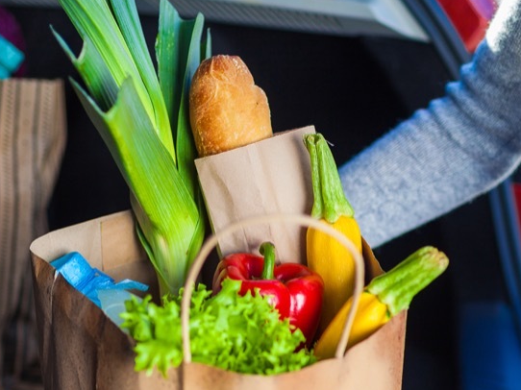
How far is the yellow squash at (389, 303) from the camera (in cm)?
63.2
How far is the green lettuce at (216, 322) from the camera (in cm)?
59.2
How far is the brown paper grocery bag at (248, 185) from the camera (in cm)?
73.4
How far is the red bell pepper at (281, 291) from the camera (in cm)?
68.5
